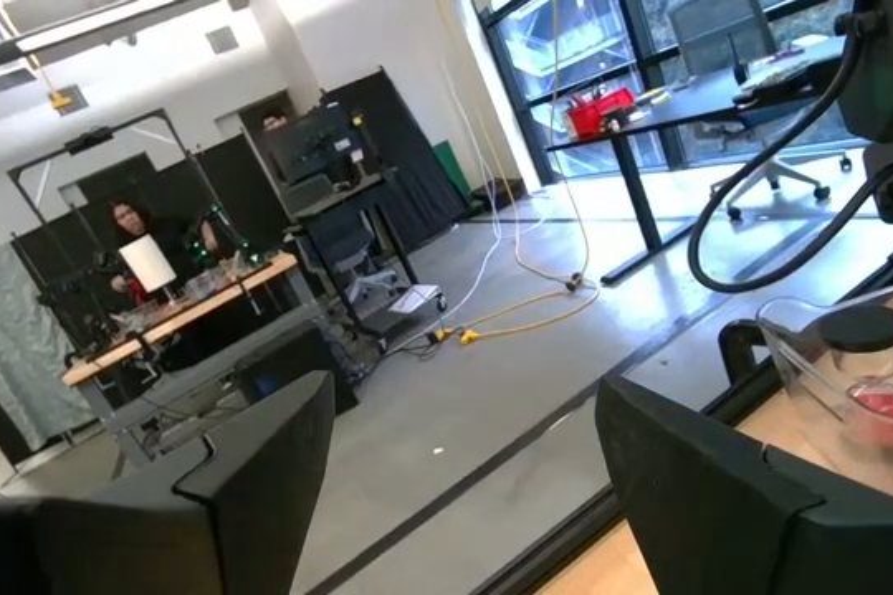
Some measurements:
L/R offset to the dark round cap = right 11.2 in
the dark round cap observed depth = 13.8 in
